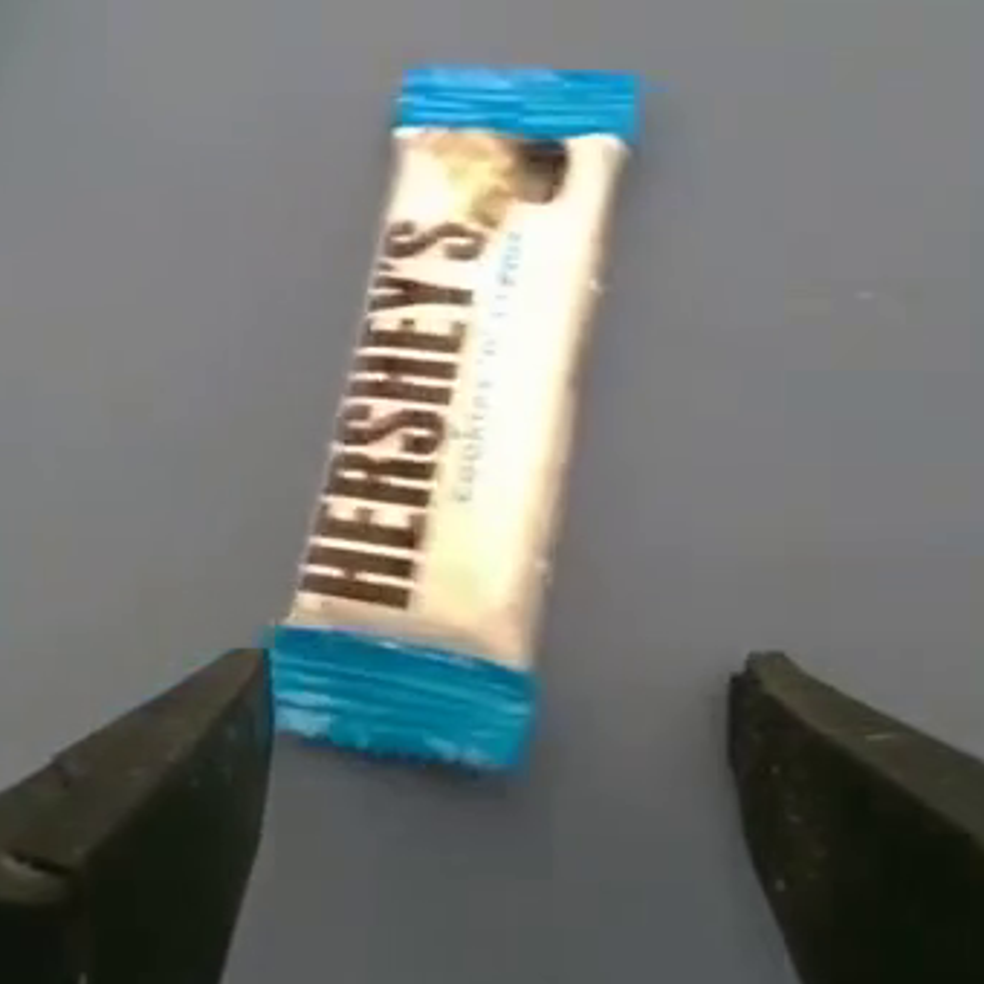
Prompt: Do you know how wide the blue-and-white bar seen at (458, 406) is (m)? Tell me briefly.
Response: Roughly 0.029 m.

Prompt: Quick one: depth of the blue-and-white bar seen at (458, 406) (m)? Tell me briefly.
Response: Depth: 0.118 m.

